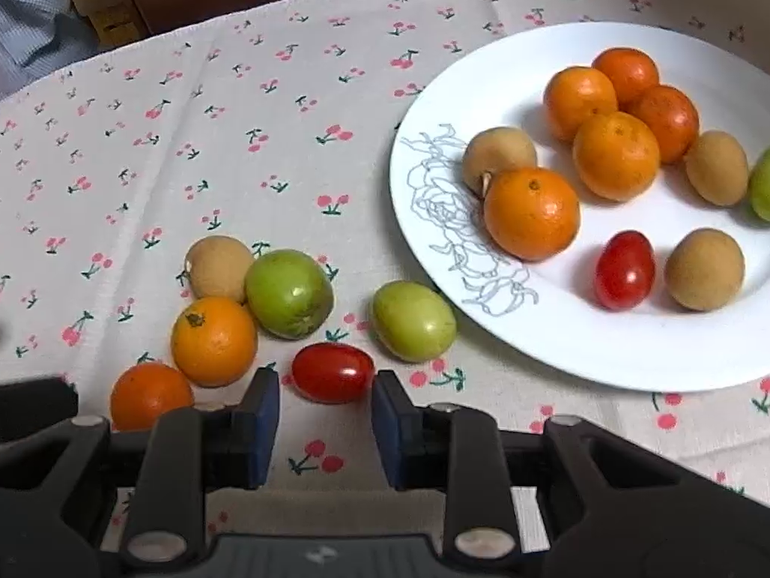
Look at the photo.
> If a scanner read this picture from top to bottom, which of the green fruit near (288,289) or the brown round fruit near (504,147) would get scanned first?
The brown round fruit.
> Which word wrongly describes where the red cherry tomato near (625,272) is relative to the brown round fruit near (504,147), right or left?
Left.
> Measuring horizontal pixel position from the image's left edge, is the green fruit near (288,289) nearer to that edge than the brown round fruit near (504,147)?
Yes.
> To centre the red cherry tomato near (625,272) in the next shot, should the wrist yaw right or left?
Right.
